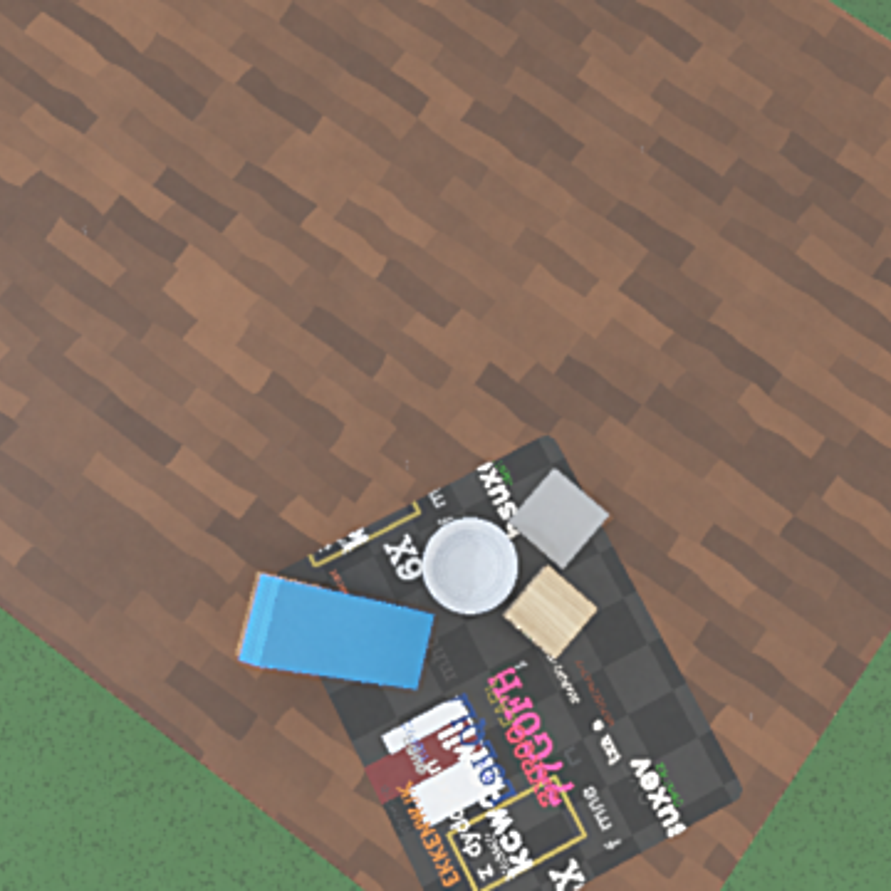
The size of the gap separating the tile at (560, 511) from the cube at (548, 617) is 11 millimetres.
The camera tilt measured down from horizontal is 81 deg.
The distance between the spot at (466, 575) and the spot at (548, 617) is 90 millimetres.
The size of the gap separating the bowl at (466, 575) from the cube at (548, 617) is 9 millimetres.
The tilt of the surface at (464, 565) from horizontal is 1 deg.
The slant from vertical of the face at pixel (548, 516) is 90 deg.
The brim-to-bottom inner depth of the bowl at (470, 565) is 24 millimetres.
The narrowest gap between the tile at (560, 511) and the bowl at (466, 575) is 21 millimetres.
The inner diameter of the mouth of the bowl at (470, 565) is 75 millimetres.
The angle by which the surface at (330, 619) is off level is 51 deg.
